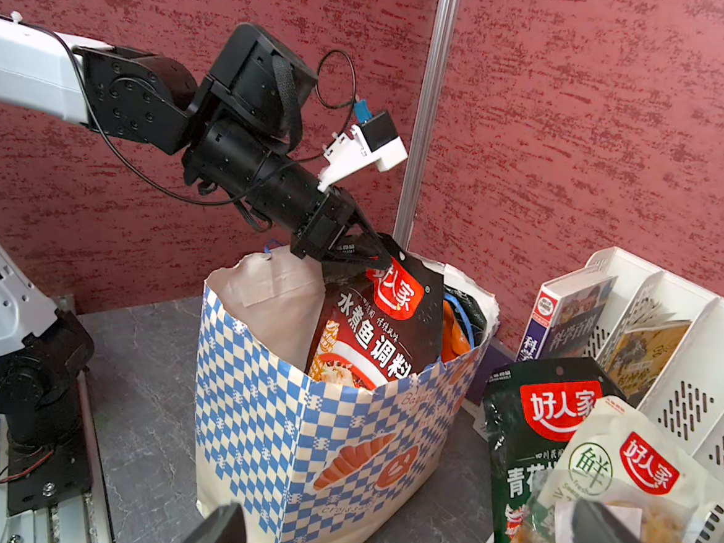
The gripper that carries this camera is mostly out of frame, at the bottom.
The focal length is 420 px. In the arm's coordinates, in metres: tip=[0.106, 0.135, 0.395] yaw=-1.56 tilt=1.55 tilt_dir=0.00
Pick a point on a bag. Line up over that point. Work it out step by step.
Bag: pixel (321, 455)
Going straight down, the gripper lands: below the picture
Offset right in the picture ≈ -0.031 m
Offset up in the picture ≈ 0.164 m
Picture right, in the arm's axes = (cos(yaw), sin(yaw)) = (cos(-1.56), sin(-1.56)) = (0.011, -1.000)
Picture up, in the arm's axes = (-sin(yaw), cos(yaw)) = (1.000, 0.011)
Move = offset right × picture right + offset up × picture up = -0.031 × (0.011, -1.000) + 0.164 × (1.000, 0.011) = (0.164, 0.033) m
Target = tip + move = (0.106, 0.135) + (0.164, 0.033) = (0.270, 0.168) m
Length of the move = √(0.164² + 0.033²) = 0.167 m
Lined up before moving (within 0.02 m)? 0.167 ≥ 0.02, so no
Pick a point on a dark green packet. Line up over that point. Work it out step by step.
Dark green packet: pixel (543, 393)
Going straight down, the gripper lands: below the picture
Offset right in the picture ≈ 0.189 m
Offset up in the picture ≈ 0.293 m
Picture right, in the arm's axes = (cos(yaw), sin(yaw)) = (cos(-1.56), sin(-1.56)) = (0.011, -1.000)
Picture up, in the arm's axes = (-sin(yaw), cos(yaw)) = (1.000, 0.011)
Move = offset right × picture right + offset up × picture up = 0.189 × (0.011, -1.000) + 0.293 × (1.000, 0.011) = (0.295, -0.186) m
Target = tip + move = (0.106, 0.135) + (0.295, -0.186) = (0.401, -0.051) m
Length of the move = √(0.295² + (-0.186)²) = 0.349 m
Lined up before moving (within 0.02 m)? 0.349 ≥ 0.02, so no
